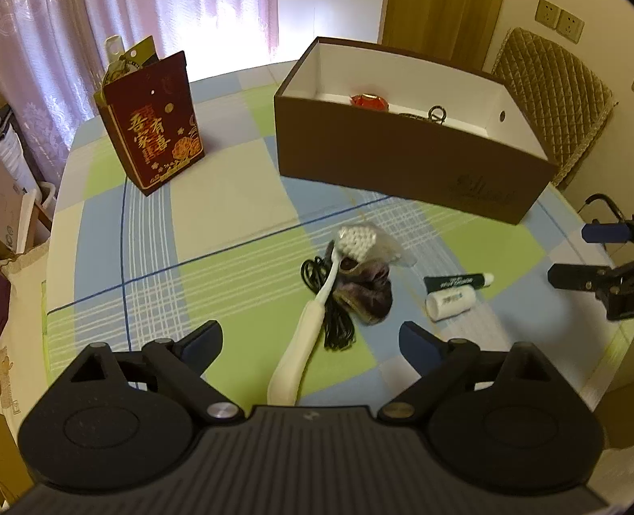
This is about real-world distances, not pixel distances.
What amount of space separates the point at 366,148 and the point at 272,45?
1.34m

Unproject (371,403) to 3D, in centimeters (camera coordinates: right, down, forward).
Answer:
(4.8, 12.8, 23.8)

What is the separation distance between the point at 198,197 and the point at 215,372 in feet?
0.71

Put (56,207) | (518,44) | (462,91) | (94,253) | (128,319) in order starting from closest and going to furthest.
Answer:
(128,319) → (94,253) → (56,207) → (462,91) → (518,44)

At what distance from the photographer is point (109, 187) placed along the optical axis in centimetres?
35.9

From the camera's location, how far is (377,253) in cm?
26.5

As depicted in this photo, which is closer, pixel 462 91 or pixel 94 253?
pixel 94 253

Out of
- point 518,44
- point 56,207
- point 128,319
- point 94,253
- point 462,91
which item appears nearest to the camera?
point 128,319

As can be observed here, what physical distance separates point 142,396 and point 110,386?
11mm

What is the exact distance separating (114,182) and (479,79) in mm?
616

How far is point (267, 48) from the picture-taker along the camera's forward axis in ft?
4.05

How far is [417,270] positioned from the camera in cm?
31.3

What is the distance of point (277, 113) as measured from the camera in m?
0.29

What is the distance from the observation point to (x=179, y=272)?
29.9 cm

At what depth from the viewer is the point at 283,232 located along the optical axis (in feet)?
1.09

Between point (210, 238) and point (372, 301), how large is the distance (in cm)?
19.1

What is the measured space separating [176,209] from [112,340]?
0.18 m

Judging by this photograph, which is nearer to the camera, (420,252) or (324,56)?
(420,252)

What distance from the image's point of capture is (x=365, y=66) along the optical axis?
43.6 centimetres

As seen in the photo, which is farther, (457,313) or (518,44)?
(518,44)

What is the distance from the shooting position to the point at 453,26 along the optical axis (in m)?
0.64

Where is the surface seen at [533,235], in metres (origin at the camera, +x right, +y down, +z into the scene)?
(0.311, -0.029, 0.348)

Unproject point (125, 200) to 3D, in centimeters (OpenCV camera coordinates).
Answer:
(-26.3, -7.7, 34.7)
